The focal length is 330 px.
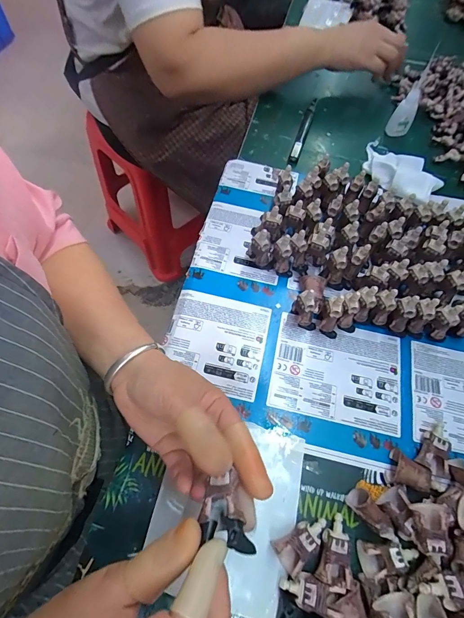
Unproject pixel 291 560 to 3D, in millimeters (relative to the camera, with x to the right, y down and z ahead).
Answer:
(50, 209, 277)

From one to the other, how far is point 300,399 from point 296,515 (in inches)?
4.02

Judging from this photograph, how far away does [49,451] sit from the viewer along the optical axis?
0.684ft

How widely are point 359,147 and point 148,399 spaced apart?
0.500m

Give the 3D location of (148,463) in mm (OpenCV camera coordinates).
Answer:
(-77, 143, 309)

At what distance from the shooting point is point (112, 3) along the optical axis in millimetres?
554

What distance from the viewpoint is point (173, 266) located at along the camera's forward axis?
3.926 ft

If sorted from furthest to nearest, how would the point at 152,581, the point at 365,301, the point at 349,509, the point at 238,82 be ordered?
the point at 238,82
the point at 365,301
the point at 349,509
the point at 152,581

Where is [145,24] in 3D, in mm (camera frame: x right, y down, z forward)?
(-128, -421, 494)

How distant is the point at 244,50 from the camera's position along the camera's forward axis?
508 mm

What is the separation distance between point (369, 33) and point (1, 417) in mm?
668

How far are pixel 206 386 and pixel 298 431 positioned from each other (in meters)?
0.117

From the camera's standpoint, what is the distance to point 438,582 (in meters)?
0.253

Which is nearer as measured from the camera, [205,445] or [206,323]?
[205,445]

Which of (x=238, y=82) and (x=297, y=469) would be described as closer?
(x=297, y=469)

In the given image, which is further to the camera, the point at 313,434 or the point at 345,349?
the point at 345,349

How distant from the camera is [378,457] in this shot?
0.319 m

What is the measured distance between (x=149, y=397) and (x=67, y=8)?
75.2 centimetres

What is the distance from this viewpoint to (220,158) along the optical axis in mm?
766

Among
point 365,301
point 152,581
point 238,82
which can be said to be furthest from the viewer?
point 238,82

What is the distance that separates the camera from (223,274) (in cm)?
40.4

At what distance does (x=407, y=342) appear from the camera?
37.6cm

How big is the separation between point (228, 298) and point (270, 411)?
0.438 ft
